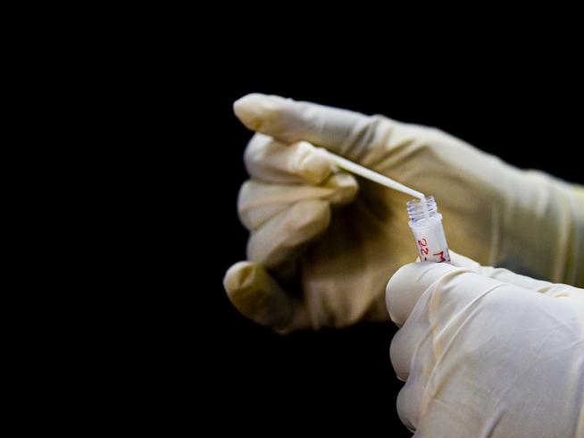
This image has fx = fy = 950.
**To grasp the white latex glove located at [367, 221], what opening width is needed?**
0.108 m

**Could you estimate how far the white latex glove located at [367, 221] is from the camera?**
0.514 m

